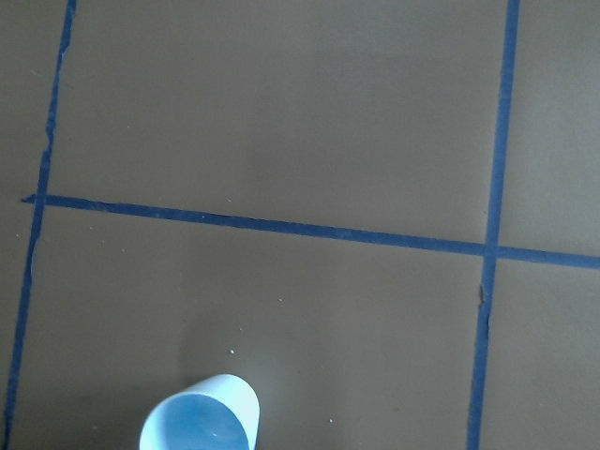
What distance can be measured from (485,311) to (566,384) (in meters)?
0.085

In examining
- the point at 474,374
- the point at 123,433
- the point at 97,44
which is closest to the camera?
the point at 474,374

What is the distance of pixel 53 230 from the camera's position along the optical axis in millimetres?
396

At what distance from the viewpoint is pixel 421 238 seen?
1.200ft

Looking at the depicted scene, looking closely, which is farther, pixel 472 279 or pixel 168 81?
pixel 168 81

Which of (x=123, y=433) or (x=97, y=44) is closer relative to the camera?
(x=123, y=433)

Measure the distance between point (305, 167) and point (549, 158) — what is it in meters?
0.204

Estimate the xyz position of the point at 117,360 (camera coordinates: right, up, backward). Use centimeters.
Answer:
(-16.2, -12.1, -38.3)

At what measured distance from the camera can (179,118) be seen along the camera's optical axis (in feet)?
1.287

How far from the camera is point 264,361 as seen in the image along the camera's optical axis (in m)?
0.371

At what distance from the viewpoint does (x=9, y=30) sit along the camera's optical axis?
1.359 ft

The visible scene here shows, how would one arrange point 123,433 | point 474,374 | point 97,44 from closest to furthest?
point 474,374, point 123,433, point 97,44

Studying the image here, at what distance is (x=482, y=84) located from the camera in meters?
0.369

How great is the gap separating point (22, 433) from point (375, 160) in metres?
0.396

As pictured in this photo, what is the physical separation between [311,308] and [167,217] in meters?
0.152

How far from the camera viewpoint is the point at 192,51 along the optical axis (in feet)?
1.297

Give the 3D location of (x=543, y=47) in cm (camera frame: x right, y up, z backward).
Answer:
(20.5, 15.0, -36.6)

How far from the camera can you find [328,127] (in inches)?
14.92

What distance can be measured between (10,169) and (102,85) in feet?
0.383

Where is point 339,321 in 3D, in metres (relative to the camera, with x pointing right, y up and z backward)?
(0.033, -0.083, -0.367)

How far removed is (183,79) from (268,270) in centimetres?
19.0

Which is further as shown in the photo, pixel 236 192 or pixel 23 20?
pixel 23 20

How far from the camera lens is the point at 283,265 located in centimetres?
37.5
